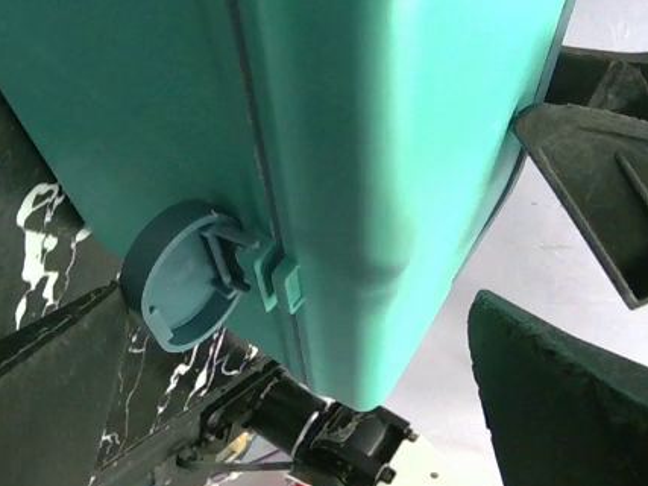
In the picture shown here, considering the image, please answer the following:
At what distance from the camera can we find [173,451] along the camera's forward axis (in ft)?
1.599

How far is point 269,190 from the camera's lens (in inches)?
5.13

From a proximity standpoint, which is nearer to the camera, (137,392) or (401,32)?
(401,32)

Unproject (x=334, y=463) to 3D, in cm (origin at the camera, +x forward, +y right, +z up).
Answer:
(52.4, 0.9, -19.2)

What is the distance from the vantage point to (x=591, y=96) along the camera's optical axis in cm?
27.2

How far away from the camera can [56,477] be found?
107mm

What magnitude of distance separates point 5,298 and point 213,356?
229 millimetres

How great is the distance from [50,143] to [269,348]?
10.5 centimetres

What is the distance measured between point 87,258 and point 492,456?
0.719 metres

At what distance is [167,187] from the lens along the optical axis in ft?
0.541

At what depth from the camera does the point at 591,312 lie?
71.9cm

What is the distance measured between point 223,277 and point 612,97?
0.686 ft

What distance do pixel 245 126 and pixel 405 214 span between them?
0.039 m

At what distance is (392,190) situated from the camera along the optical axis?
11.8cm

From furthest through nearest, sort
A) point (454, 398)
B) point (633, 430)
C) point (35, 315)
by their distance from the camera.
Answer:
point (454, 398), point (35, 315), point (633, 430)

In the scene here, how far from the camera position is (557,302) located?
0.731 meters

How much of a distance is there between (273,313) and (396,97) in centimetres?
10.1

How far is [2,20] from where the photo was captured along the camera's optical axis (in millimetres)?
152

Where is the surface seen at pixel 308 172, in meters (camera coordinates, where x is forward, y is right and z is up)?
(0.117, -0.003, 0.014)

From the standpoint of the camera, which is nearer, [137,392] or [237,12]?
[237,12]

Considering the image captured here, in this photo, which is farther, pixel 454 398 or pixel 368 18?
pixel 454 398

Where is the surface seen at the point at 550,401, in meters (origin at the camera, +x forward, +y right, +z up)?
(0.099, 0.037, -0.026)

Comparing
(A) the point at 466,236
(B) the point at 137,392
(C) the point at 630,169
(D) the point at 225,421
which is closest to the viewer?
(C) the point at 630,169
